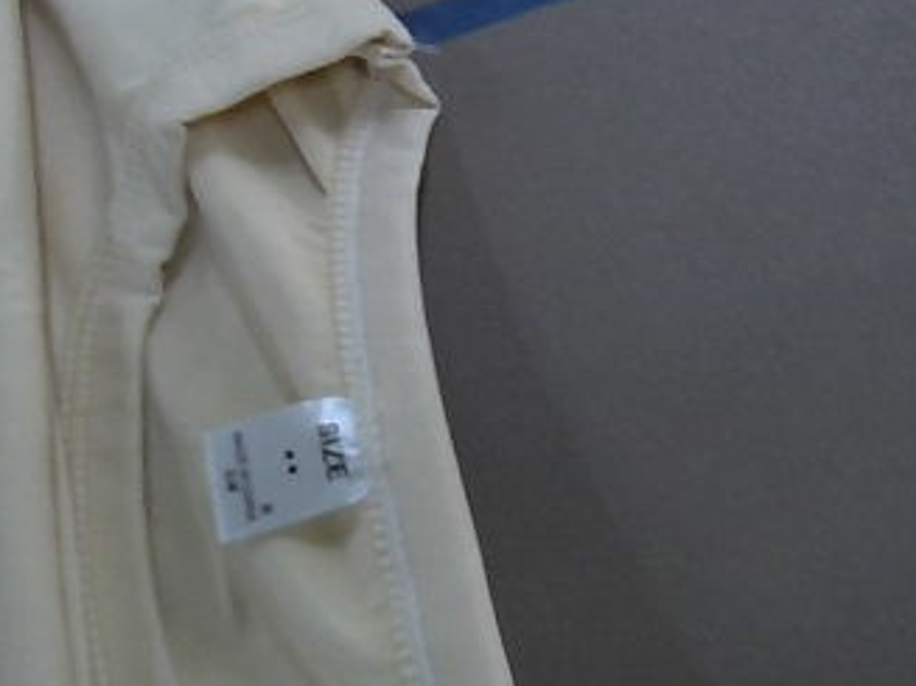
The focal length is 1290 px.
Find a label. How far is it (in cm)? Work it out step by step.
Pixel: (289, 466)
Opposite edges: (211, 489), (362, 447)
Apparent size = √((362 - 211)² + (489 - 447)²) = 157 px
Real size ≈ 2.9 cm
Distance from the camera = focal length · real size / apparent size = 1290 · 2.9 / 157 = 23.8 cm
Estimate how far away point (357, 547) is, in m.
0.217
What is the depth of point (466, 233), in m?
0.243
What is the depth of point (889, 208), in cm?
22.7
